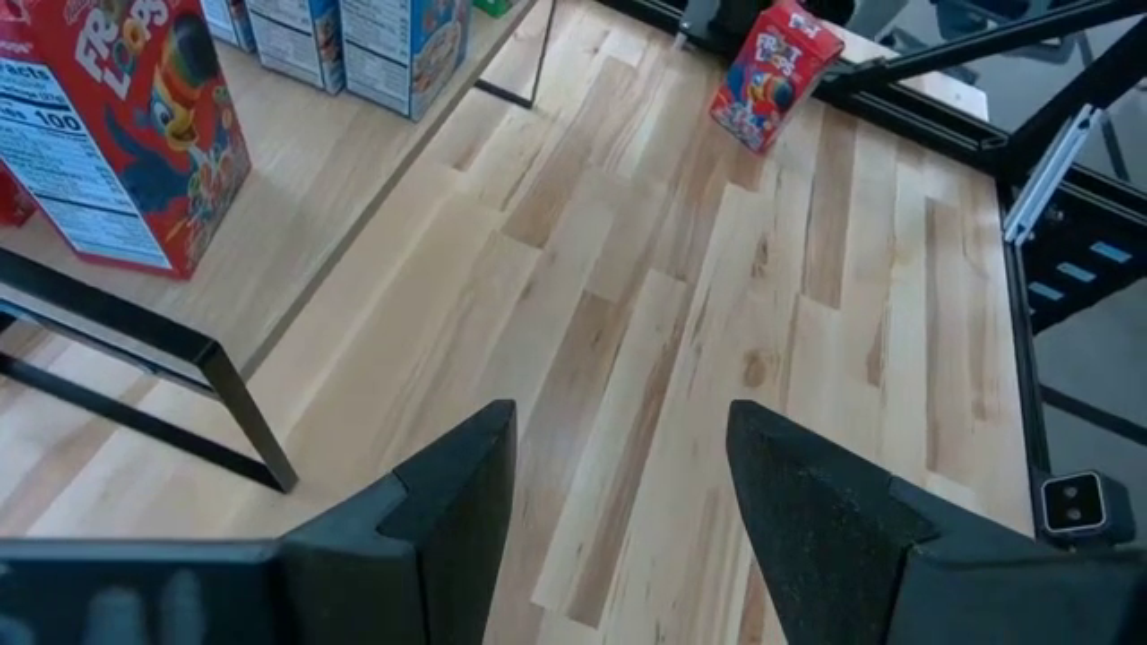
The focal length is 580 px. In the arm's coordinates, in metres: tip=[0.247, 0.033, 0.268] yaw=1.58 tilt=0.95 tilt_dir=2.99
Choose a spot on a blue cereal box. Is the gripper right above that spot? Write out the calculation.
Blue cereal box: at (312, 56)
Spot straight below the gripper: (492, 616)
Gap right in the picture ≈ -0.126 m
Gap up in the picture ≈ 0.232 m
Picture right, in the arm's axes = (cos(yaw), sin(yaw)) = (cos(1.58), sin(1.58)) = (-0.009, 1.000)
Picture up, in the arm's axes = (-sin(yaw), cos(yaw)) = (-1.000, -0.009)
Move = gap right * picture right + gap up * picture up = -0.126 * (-0.009, 1.000) + 0.232 * (-1.000, -0.009) = (-0.231, -0.128) m
New position = tip + move = (0.247, 0.033) + (-0.231, -0.128) = (0.016, -0.095) m
Length of the move = sqrt((-0.231)^2 + (-0.128)^2) = 0.264 m
Lined up (within 0.02 m)? 0.264 >= 0.02, so no
